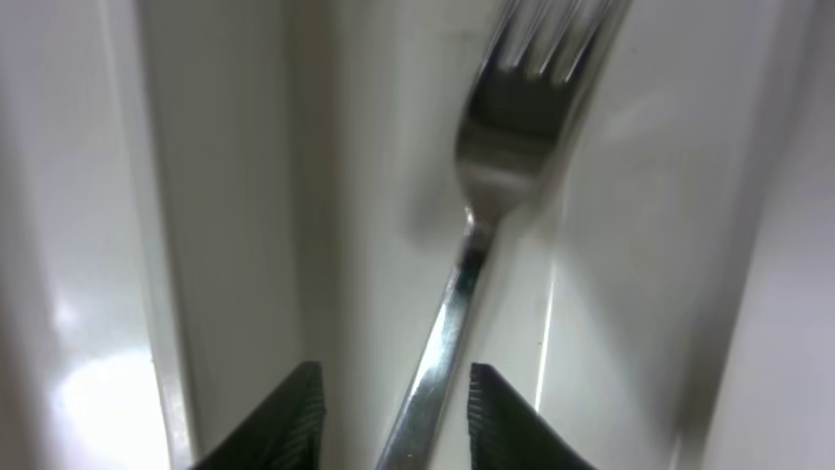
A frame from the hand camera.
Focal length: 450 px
fingertips to the metal fork at column 527, row 84, full move in tool frame pls
(A) 0.035 meters left; 0.055 meters up; 0.046 meters forward
(B) 0.035 meters left; 0.055 meters down; 0.046 meters forward
(C) 0.035 meters right; 0.055 meters down; 0.046 meters forward
(D) 0.035 meters right; 0.055 meters up; 0.046 meters forward
Answer: D
